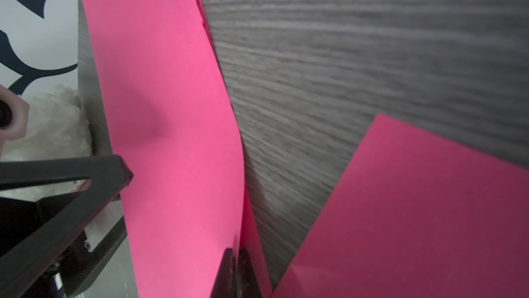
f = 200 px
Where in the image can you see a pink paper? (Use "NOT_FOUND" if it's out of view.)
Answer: (168, 121)
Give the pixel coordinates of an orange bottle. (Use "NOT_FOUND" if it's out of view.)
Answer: NOT_FOUND
